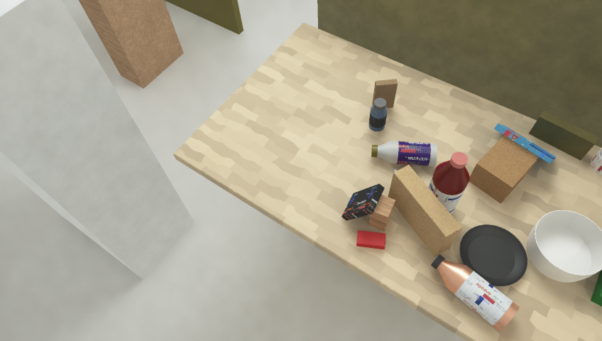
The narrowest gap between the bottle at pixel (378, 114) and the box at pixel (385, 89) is 1.2 inches.
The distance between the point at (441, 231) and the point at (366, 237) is 6.6 inches.
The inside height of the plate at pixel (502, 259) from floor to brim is 0.5 inches.
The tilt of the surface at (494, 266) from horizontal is 0°.
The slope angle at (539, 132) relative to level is 90°.
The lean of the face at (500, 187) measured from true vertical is 0°.
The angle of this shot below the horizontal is 58°.
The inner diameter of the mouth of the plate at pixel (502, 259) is 5.3 inches.
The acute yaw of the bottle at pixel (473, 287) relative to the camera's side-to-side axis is 45°.
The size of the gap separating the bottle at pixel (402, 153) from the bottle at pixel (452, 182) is 2.6 inches.
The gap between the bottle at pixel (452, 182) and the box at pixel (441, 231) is 0.2 inches.
